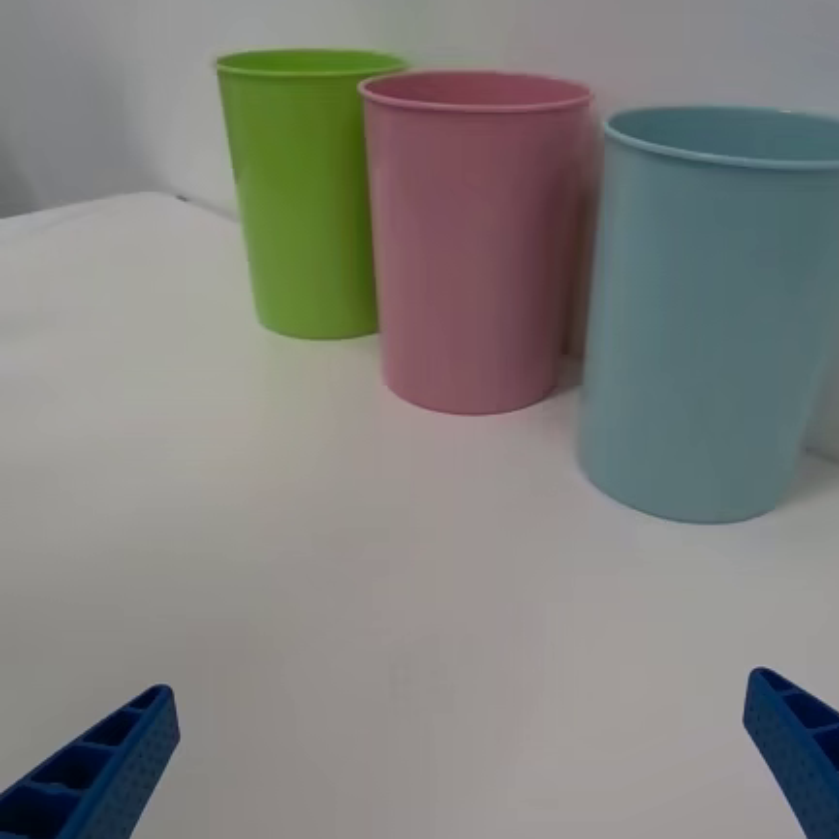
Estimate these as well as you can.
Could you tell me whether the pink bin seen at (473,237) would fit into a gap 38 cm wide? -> Yes.
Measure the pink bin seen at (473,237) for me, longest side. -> 26.9 cm.
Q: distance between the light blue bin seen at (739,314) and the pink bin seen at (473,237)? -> 19.1 cm.
